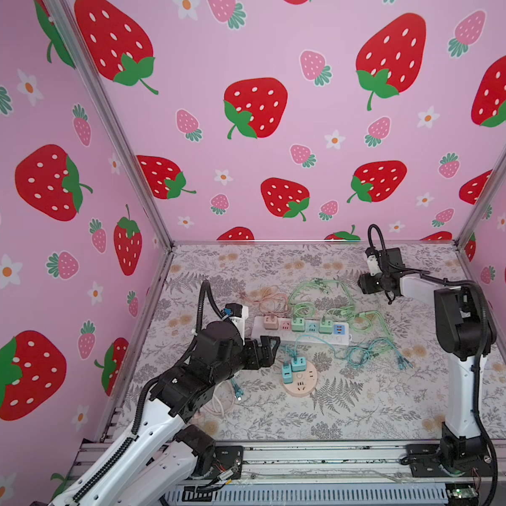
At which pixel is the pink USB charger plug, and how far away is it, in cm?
(270, 321), 92.3 cm
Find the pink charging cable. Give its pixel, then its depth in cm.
(273, 303), 106.1 cm
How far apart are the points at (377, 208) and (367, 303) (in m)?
0.366
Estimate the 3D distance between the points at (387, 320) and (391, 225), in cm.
41.0
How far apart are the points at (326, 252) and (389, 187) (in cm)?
33.3
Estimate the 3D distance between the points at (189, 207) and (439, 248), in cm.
98.3
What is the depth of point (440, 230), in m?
1.248
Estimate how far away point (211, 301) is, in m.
0.644
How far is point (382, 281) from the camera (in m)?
0.933
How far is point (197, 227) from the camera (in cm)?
123.0
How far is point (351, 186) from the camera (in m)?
1.092
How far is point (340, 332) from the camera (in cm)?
95.7
